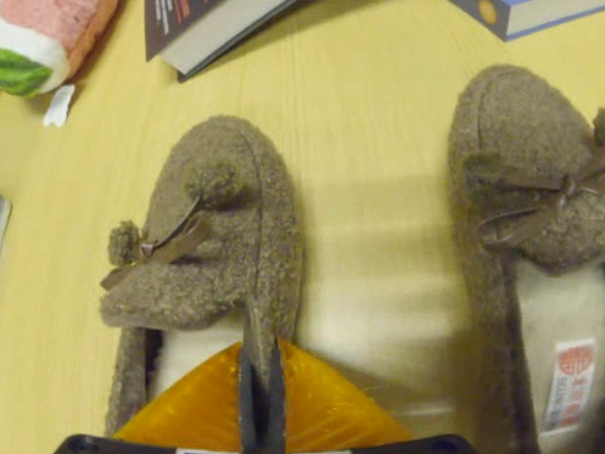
distance from camera to the table seen at (x=364, y=85)? Roughly is fine. Tell me briefly. 25 cm or so.
How far from the camera would you say the plush watermelon slice seen at (x=46, y=18) is? Roughly is fine. Answer in a sentence. It's about 27 cm away.
Distance of the point at (x=190, y=121) from camera < 40 cm? True or false? True
Determine whether the point at (x=222, y=18) or the point at (x=313, y=219) is closer to the camera. Tell me briefly. the point at (x=313, y=219)
Say the depth of the point at (x=399, y=269). Roughly is fine. Answer in a sentence. The camera is 19 cm from the point at (x=399, y=269).
At what distance from the camera does the point at (x=339, y=216) appear? Roughly is fine. Tell me briefly. 21 cm from the camera.
Checking: how far is the point at (x=192, y=59) from my camera right now? Roughly is fine. Tell me briefly. Maybe 29 cm.
depth of the point at (x=95, y=286)
Roughly is fine. Answer in a sentence. The point at (x=95, y=286) sits about 23 cm away.
